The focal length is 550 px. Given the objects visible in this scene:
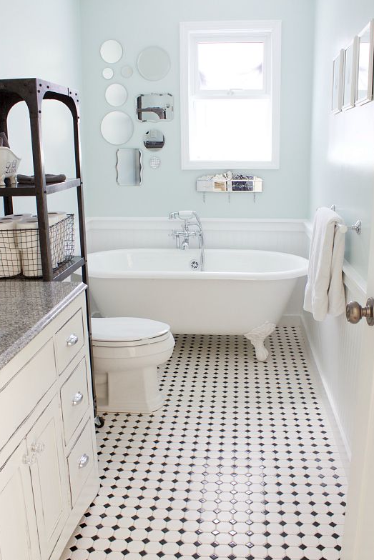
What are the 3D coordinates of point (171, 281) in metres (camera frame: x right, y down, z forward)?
(-0.10, 0.01, 3.57)

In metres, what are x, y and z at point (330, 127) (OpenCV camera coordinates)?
(0.86, -0.91, 3.30)

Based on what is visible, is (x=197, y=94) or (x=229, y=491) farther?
(x=197, y=94)

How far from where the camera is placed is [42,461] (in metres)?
1.69

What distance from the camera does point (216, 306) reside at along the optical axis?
3.62 meters

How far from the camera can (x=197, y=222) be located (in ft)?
14.3

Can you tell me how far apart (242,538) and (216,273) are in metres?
1.75

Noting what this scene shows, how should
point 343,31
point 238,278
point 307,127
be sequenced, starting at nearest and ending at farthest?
point 343,31 → point 238,278 → point 307,127

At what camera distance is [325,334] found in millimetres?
3309

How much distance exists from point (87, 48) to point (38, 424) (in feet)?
11.1

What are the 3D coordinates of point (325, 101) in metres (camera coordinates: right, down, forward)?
(0.88, -1.13, 3.50)

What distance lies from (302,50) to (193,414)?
9.07ft

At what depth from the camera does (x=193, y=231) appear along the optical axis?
14.4ft

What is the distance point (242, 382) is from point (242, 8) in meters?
2.70

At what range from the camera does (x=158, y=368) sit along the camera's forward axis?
146 inches

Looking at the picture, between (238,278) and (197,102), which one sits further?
(197,102)

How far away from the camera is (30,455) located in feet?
5.17

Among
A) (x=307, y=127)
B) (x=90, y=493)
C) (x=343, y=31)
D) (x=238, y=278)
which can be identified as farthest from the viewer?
(x=307, y=127)

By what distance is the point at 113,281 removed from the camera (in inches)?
144

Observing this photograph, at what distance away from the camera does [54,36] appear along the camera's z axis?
11.9 ft

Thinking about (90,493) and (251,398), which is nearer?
(90,493)

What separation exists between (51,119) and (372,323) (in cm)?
271

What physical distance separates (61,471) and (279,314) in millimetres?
2128
